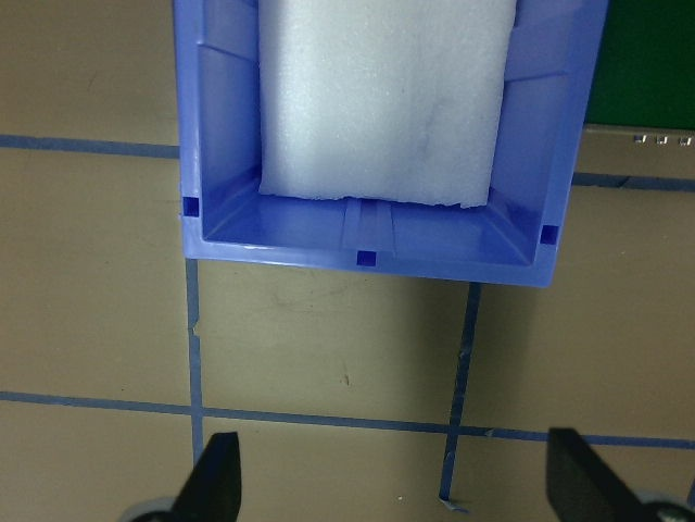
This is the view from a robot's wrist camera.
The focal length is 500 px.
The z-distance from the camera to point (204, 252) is 10.7 in.
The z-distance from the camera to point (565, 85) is 9.6 in.
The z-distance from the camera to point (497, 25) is 13.0 in.
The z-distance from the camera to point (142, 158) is 15.6 in.
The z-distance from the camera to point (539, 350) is 17.2 in.
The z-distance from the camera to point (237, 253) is 10.7 in.
